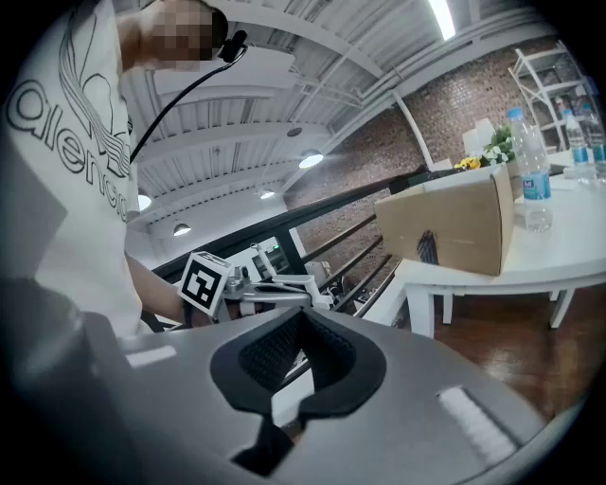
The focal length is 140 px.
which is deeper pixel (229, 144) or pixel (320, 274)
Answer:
Of pixel (229, 144) and pixel (320, 274), the more remote from the camera is pixel (320, 274).
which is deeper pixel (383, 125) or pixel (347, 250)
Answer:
Of pixel (383, 125) and pixel (347, 250), the more remote from the camera is pixel (347, 250).
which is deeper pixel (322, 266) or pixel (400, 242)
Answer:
Of pixel (322, 266) and pixel (400, 242), the more remote from the camera is pixel (322, 266).
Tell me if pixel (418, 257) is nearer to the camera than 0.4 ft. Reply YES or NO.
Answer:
NO.
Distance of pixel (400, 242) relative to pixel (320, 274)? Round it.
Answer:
The straight-line distance between pixel (320, 274) and pixel (400, 242) is 14 ft.
